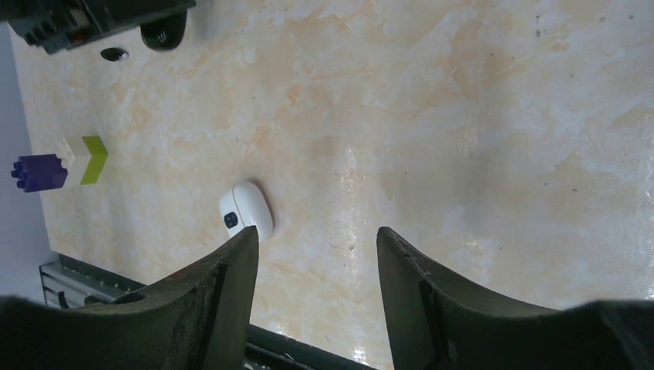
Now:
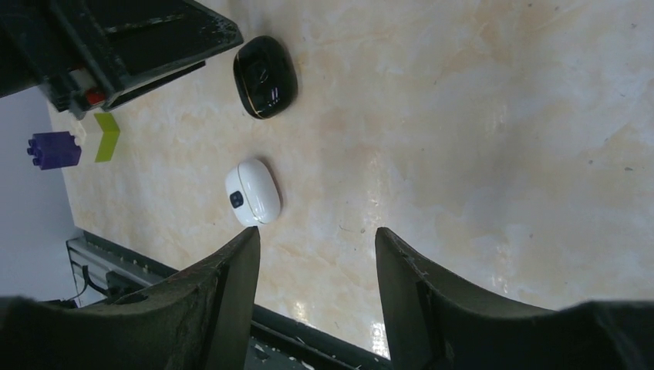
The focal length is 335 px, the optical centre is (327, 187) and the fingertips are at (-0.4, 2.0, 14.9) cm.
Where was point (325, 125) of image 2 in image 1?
[316, 151]
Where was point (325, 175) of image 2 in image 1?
[316, 197]
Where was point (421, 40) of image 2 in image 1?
[402, 79]
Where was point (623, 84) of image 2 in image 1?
[567, 121]
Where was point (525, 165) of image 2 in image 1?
[493, 187]
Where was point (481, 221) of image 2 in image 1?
[458, 236]
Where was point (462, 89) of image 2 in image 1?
[438, 122]
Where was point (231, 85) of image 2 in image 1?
[226, 113]
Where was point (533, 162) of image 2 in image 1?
[499, 184]
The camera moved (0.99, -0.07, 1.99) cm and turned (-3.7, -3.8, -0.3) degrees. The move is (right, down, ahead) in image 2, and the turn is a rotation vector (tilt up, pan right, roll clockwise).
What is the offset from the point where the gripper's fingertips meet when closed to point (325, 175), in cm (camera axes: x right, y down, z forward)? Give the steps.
Match in image 1: (316, 197)
Lens distortion: small
Without the rotation = (316, 197) rotated by (3.7, 3.8, 0.3) degrees = (338, 175)
Shift in x = 338 - 325 = 13 px
Pixels from centre = 338 - 327 = 11 px
Depth = (focal length * move right - pixels from centre * move ahead) / shift = (335 * 0.99 - 11 * 1.99) / 13 = (331.65 - 21.89) / 13 = 309.76 / 13 = 23.8 cm
Right of the camera = (x - centre x) * depth / focal length = (325 - 327) * 23.8 / 335 = -0.1 cm
Down from the camera = (y - centre y) * depth / focal length = (175 - 187) * 23.8 / 335 = -0.9 cm
From the fingertips = (right, down, depth) - fingertips = (-0.1, -0.9, 23.8) - (-0.4, 2.0, 14.9) = (0.3, -2.9, 8.9) cm
Between the fingers? no
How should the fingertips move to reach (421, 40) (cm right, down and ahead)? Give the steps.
Match in image 1: (402, 79)
Lens distortion: small
Without the rotation = (402, 79) rotated by (3.7, 3.8, 0.3) degrees = (428, 53)
Shift in y = 53 - 40 = 13 px
Pixels from centre = 53 - 187 = -134 px
Depth = (focal length * move down - pixels from centre * move ahead) / shift = (335 * (-0.07) - (-134) * 1.99) / 13 = (-23.45 - (-266.66)) / 13 = 243.21 / 13 = 18.7 cm
Right of the camera = (x - centre x) * depth / focal length = (421 - 327) * 18.7 / 335 = 5.2 cm
Down from the camera = (y - centre y) * depth / focal length = (40 - 187) * 18.7 / 335 = -8.2 cm
From the fingertips = (right, down, depth) - fingertips = (5.2, -8.2, 18.7) - (-0.4, 2.0, 14.9) = (5.6, -10.2, 3.8) cm
Between the fingers? no
